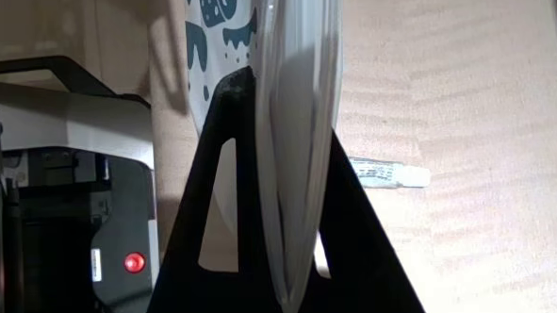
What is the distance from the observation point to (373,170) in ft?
0.96

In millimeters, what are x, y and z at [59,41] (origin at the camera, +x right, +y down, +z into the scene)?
(-414, -217, 1106)

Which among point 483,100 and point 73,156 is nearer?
point 483,100

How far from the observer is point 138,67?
110.9 cm

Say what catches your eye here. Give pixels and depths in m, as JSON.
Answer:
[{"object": "small white tube", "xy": [391, 175], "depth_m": 0.294}]

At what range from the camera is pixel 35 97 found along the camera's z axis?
83.0cm

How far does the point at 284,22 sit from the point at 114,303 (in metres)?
0.78

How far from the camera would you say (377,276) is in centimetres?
8.3

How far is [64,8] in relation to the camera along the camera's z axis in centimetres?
111.5

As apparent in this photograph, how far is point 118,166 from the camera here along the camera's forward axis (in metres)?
0.82

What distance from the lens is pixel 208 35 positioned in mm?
144

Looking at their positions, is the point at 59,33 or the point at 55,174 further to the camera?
the point at 59,33

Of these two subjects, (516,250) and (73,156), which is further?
(73,156)

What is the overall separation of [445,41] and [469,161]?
0.06 m

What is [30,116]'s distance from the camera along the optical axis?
0.82m

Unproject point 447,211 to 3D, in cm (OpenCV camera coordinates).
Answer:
(8.0, 2.6, 30.3)

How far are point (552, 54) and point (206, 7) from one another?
0.23 metres

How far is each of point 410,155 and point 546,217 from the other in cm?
6.8
